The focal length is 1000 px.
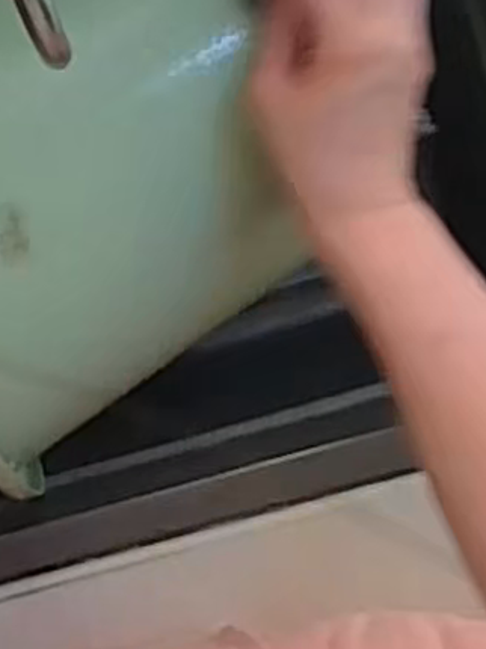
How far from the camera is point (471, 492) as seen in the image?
1.365 ft

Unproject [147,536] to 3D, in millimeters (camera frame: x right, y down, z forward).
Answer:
(-54, 114, 568)

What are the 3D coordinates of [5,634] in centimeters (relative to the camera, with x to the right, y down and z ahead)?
(-12.6, 16.2, 54.5)

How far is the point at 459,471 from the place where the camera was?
420mm

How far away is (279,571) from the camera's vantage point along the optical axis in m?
0.567

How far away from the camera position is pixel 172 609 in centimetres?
55.5

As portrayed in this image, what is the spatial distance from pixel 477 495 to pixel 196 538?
19.2 cm

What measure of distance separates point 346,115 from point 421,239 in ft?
0.201

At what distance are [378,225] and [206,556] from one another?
0.219 metres

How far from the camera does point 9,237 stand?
44.8cm

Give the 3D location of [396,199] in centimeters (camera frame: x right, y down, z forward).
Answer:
(6.5, -5.4, 44.0)

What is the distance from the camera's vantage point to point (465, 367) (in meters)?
0.415

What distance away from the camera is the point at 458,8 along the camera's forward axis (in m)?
0.590

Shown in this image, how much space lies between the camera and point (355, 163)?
44.0 cm

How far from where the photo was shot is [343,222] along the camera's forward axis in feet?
1.449

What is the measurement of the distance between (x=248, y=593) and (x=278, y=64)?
0.284 meters
